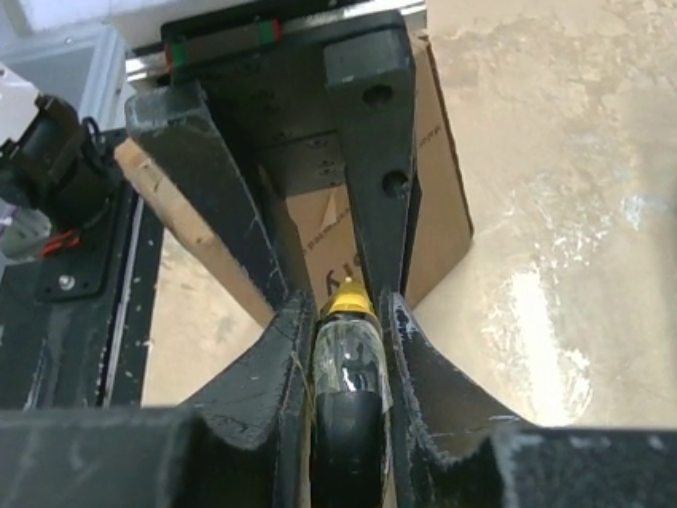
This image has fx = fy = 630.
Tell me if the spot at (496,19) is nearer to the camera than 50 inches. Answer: Yes.
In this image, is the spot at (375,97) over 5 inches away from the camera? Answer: Yes.
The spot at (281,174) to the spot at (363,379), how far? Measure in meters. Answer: The distance is about 0.123 meters.
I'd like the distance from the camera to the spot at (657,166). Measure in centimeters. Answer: Somewhere near 50.6 centimeters.
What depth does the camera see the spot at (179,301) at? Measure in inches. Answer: Its depth is about 22.3 inches.
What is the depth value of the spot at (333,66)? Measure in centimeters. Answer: Estimated at 15.2 centimeters.
